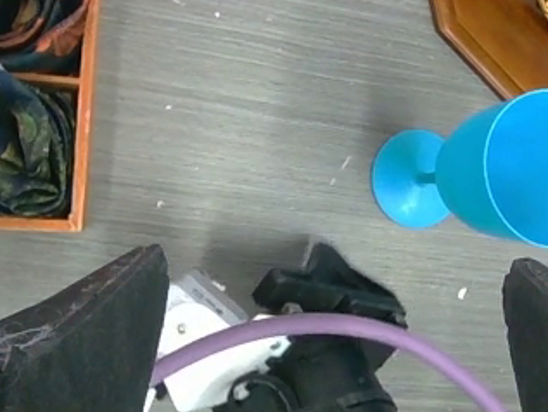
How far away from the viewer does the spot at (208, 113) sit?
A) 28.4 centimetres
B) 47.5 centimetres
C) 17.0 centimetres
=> B)
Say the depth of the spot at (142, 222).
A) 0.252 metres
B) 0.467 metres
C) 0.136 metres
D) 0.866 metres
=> B)
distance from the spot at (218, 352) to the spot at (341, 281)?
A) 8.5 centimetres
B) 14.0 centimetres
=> B)
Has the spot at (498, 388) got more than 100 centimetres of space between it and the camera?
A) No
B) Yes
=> A)
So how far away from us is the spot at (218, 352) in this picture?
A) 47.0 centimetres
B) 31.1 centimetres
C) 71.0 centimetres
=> B)
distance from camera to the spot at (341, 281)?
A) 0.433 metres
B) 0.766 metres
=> A)
